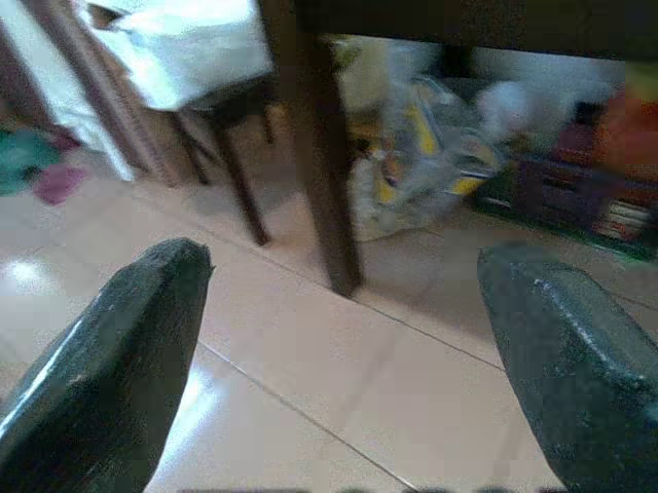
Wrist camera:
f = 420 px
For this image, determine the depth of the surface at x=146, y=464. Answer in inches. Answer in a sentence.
The camera is separated from the surface at x=146, y=464 by 2.8 in.
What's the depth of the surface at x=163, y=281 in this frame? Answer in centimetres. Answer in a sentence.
In camera coordinates, the surface at x=163, y=281 has a depth of 7.4 cm.
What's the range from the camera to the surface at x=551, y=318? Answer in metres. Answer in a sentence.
In this image, the depth of the surface at x=551, y=318 is roughly 0.070 m.
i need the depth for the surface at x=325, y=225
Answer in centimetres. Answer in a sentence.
In this image, the depth of the surface at x=325, y=225 is roughly 79.4 cm.
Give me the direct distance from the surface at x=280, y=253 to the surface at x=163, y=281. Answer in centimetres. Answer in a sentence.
The distance from the surface at x=280, y=253 to the surface at x=163, y=281 is 104.0 cm.
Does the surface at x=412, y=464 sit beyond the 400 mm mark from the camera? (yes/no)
yes
